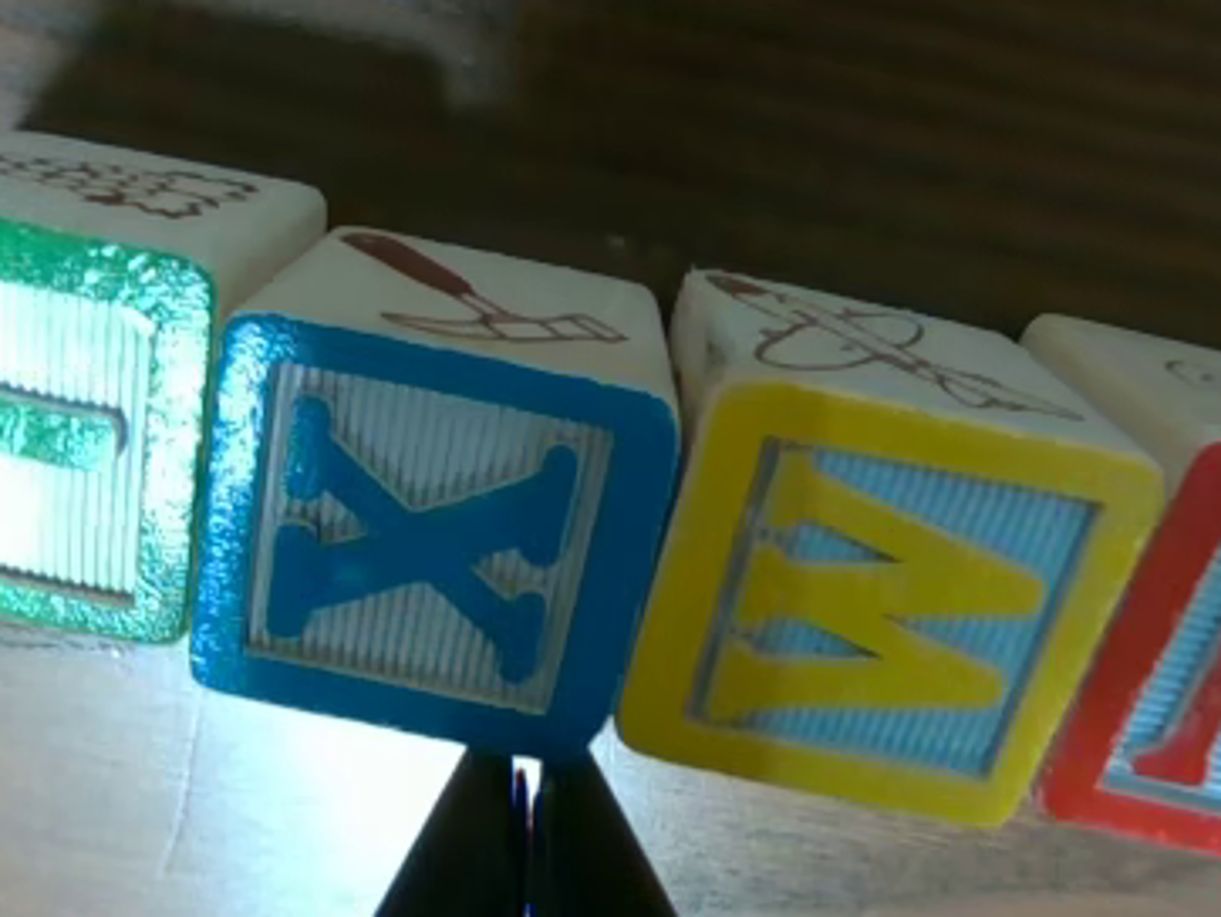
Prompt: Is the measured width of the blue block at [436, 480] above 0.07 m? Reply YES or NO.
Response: NO.

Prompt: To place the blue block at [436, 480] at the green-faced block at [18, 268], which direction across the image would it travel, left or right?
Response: Left.

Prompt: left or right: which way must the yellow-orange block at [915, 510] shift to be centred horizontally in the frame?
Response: Left.

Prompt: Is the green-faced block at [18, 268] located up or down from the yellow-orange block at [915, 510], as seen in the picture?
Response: Up.

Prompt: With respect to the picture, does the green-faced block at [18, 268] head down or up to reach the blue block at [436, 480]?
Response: Down.

